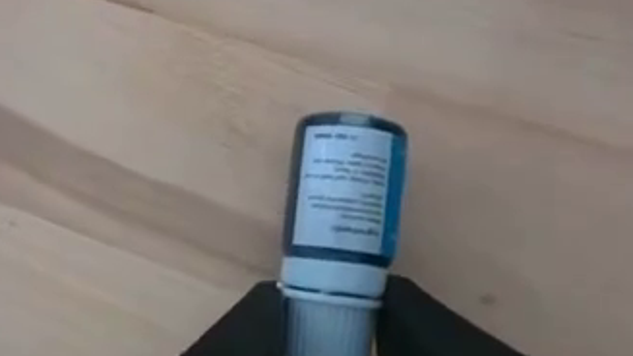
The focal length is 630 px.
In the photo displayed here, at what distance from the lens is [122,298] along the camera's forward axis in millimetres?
119

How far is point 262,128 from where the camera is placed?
0.124 metres

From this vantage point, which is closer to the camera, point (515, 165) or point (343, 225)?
point (343, 225)

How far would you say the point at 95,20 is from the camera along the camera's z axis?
0.128m

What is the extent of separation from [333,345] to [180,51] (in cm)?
6.7

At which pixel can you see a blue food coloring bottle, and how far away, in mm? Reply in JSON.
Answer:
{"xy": [347, 206], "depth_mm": 102}

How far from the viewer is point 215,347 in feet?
0.244

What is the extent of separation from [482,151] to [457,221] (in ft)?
0.046

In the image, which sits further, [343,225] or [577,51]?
[577,51]

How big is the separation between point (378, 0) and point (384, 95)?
1.9 cm

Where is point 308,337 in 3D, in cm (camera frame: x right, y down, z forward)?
(-0.2, 2.5, 9.8)

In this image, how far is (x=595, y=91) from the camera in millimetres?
124

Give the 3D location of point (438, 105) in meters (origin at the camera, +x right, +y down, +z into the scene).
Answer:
(0.023, -0.014, 0.124)

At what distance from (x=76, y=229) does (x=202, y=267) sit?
0.088 feet

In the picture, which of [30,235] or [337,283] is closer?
[337,283]

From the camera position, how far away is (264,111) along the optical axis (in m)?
0.124

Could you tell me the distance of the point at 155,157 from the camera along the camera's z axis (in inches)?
4.85

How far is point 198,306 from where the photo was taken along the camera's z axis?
11.8cm
